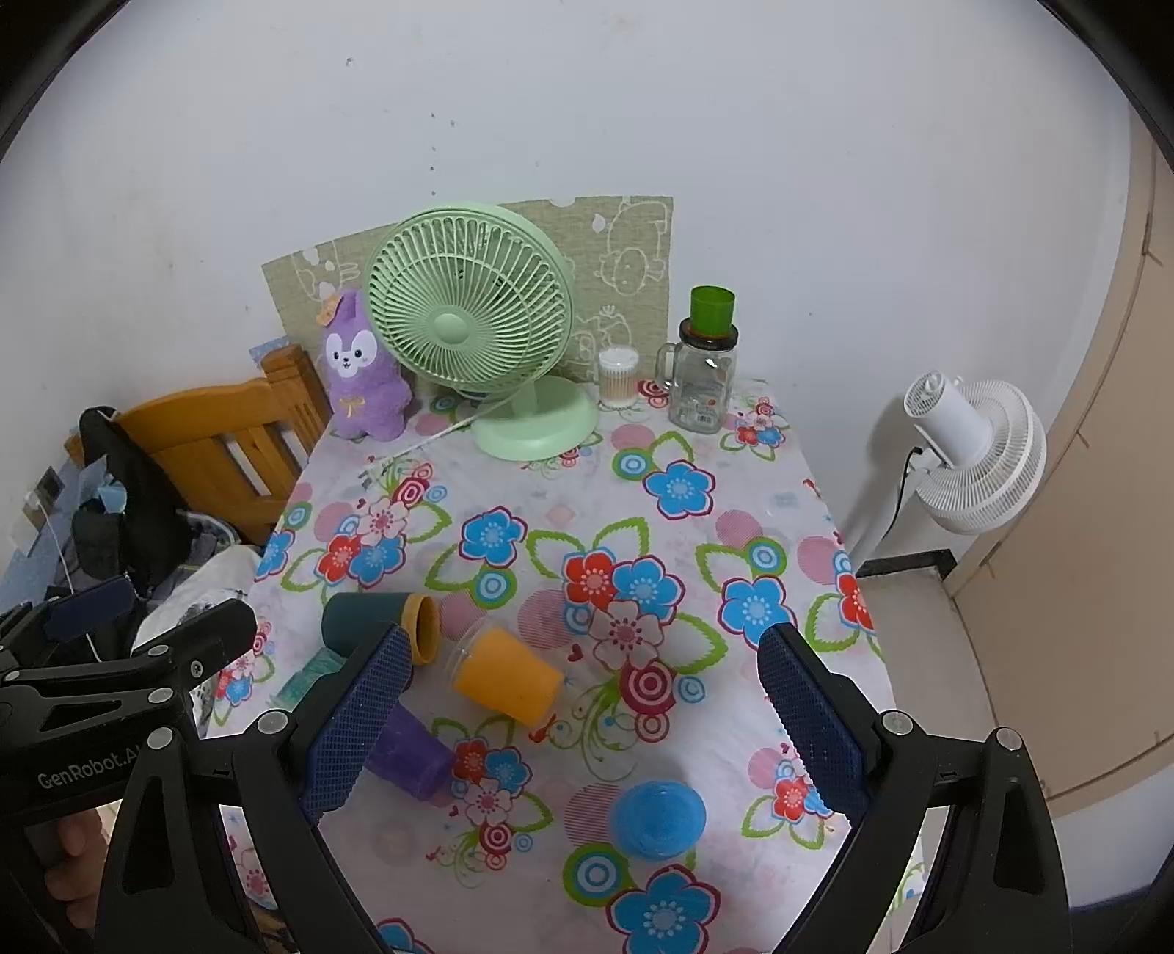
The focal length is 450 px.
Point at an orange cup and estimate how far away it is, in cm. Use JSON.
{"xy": [506, 679], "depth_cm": 32.5}
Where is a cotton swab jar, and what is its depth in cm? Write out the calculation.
Pixel: (618, 376)
Opposite edges: (618, 346), (618, 406)
Apparent span = 406 - 346 = 60 px
Real span: about 8.5 cm
Distance from the camera = focal length * real span / apparent span = 450 * 8.5 / 60 = 63.8 cm
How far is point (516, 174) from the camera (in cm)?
45.0
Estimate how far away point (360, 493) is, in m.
0.550
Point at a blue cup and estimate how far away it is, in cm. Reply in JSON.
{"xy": [658, 818], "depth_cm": 23.5}
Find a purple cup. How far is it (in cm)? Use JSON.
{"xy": [407, 756], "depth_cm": 28.4}
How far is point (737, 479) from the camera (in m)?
0.527
